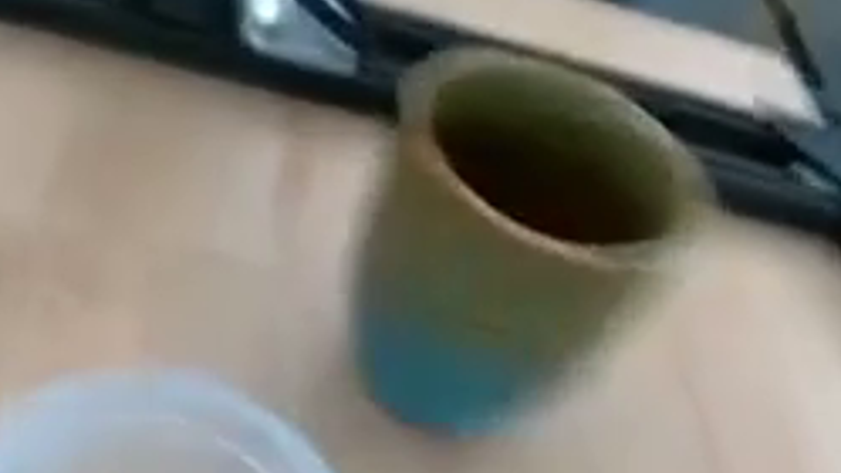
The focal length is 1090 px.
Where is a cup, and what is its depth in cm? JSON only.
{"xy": [545, 204], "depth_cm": 38.1}
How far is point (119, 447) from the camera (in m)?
0.318
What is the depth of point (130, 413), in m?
0.313
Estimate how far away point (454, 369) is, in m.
0.356
